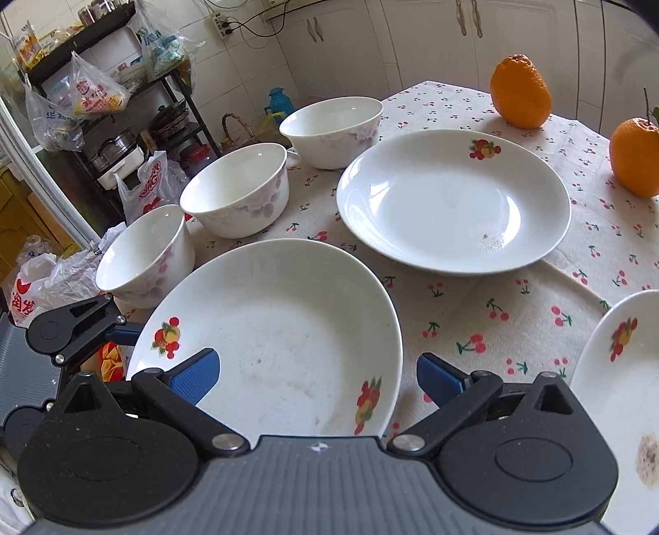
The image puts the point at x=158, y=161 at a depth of 100.9 cm.
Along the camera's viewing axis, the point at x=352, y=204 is 22.7 cm out.
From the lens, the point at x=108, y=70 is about 97.5 cm away.
